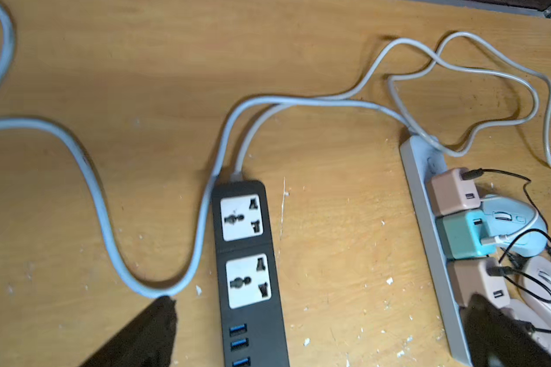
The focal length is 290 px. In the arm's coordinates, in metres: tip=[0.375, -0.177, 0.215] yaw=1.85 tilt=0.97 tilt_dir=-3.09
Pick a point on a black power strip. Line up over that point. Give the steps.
Black power strip: pixel (249, 285)
Going straight down, the gripper lands at: (249, 303)
Error right in the image ≈ -0.002 m
Error up in the image ≈ 0.012 m
Image right, in the arm's axes = (cos(yaw), sin(yaw)) = (cos(1.85), sin(1.85)) = (-0.276, 0.961)
Image up, in the arm's axes = (-sin(yaw), cos(yaw)) = (-0.961, -0.276)
Move = error right × image right + error up × image up = -0.002 × (-0.276, 0.961) + 0.012 × (-0.961, -0.276) = (-0.011, -0.005) m
Goal = tip + move = (0.375, -0.177) + (-0.011, -0.005) = (0.364, -0.182) m
Distance to move = √((-0.011)² + (-0.005)²) = 0.012 m
Lined up to begin with (within 0.02 m)? 0.012 < 0.02, so yes
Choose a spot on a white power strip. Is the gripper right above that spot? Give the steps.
White power strip: pixel (422, 221)
Going straight down, the gripper lands at: (249, 303)
Error right in the image ≈ 0.189 m
Error up in the image ≈ 0.077 m
Image right, in the arm's axes = (cos(yaw), sin(yaw)) = (cos(1.85), sin(1.85)) = (-0.276, 0.961)
Image up, in the arm's axes = (-sin(yaw), cos(yaw)) = (-0.961, -0.276)
Move = error right × image right + error up × image up = 0.189 × (-0.276, 0.961) + 0.077 × (-0.961, -0.276) = (-0.126, 0.160) m
Goal = tip + move = (0.375, -0.177) + (-0.126, 0.160) = (0.249, -0.017) m
Distance to move = √((-0.126)² + 0.160²) = 0.204 m
Lined up (within 0.02 m)? 0.204 ≥ 0.02, so no
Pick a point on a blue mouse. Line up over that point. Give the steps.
Blue mouse: pixel (512, 227)
Going straight down, the gripper lands at: (249, 303)
Error right in the image ≈ 0.295 m
Error up in the image ≈ 0.074 m
Image right, in the arm's axes = (cos(yaw), sin(yaw)) = (cos(1.85), sin(1.85)) = (-0.276, 0.961)
Image up, in the arm's axes = (-sin(yaw), cos(yaw)) = (-0.961, -0.276)
Move = error right × image right + error up × image up = 0.295 × (-0.276, 0.961) + 0.074 × (-0.961, -0.276) = (-0.153, 0.263) m
Goal = tip + move = (0.375, -0.177) + (-0.153, 0.263) = (0.222, 0.086) m
Distance to move = √((-0.153)² + 0.263²) = 0.304 m
Lined up to begin with (within 0.02 m)? 0.304 ≥ 0.02, so no
